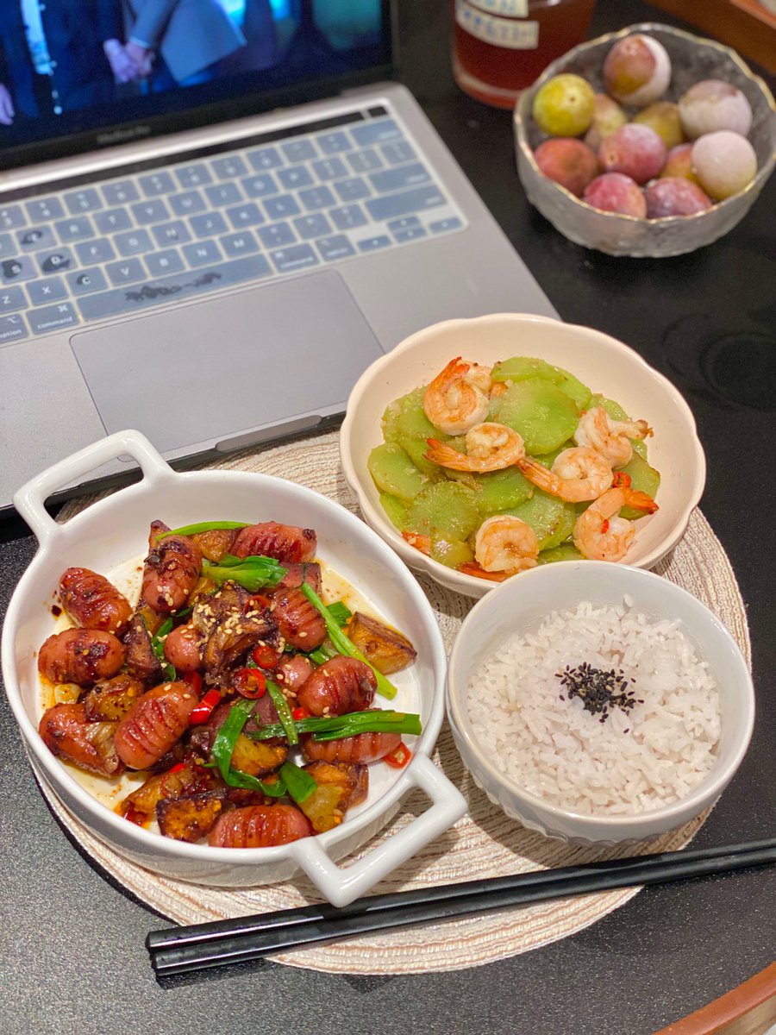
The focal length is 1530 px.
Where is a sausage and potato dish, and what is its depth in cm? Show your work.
Location: (223, 688)
Endpoints: (50, 638), (419, 731)
Size in pixels = √((419 − 50)² + (731 − 638)²) = 381 px
True size ≈ 14.4 cm
Distance = focal length × true size / size in pixels = 1530 × 14.4 / 381 = 57.8 cm
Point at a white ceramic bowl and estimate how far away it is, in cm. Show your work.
Location: (557, 350)
Endpoints: (348, 399), (697, 436)
Size in pixels = √((697 − 348)² + (436 − 399)²) = 351 px
True size ≈ 15.3 cm
Distance = focal length × true size / size in pixels = 1530 × 15.3 / 351 = 66.7 cm
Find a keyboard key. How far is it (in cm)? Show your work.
Location: (174, 288)
Endpoints: (81, 310), (269, 265)
Size in pixels = √((269 − 81)² + (310 − 265)²) = 193 px
True size ≈ 9.0 cm
Distance = focal length × true size / size in pixels = 1530 × 9.0 / 193 = 71.3 cm
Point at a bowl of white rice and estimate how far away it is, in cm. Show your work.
Location: (598, 700)
Endpoints: (451, 653), (745, 750)
Size in pixels = √((745 − 451)² + (750 − 653)²) = 310 px
True size ≈ 11.8 cm
Distance = focal length × true size / size in pixels = 1530 × 11.8 / 310 = 58.2 cm
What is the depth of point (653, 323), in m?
0.750
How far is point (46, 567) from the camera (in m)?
0.599
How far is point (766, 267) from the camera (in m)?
0.777
